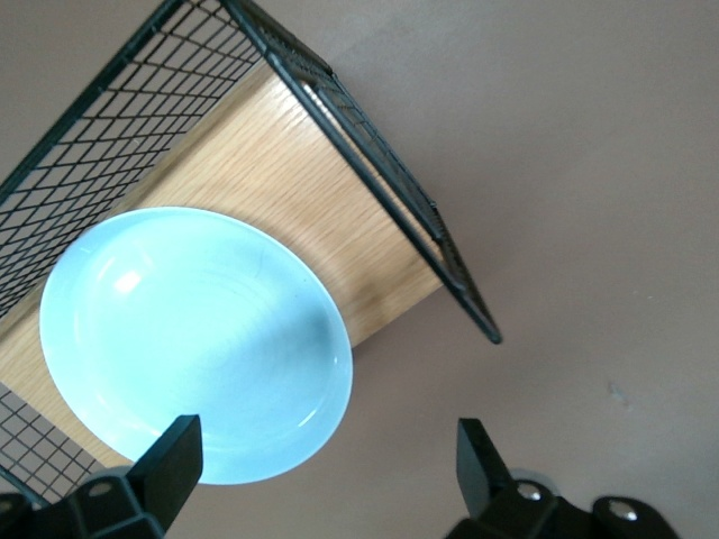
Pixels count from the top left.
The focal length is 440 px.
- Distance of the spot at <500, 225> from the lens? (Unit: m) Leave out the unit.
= 0.397
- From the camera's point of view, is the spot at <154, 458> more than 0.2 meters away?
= no
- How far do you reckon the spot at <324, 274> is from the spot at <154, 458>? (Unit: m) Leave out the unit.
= 0.146
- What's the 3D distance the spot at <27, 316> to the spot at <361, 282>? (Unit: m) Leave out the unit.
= 0.218
